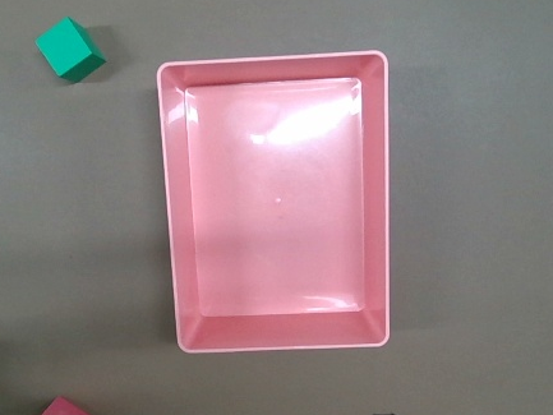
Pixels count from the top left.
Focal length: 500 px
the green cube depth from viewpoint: 0.57 meters
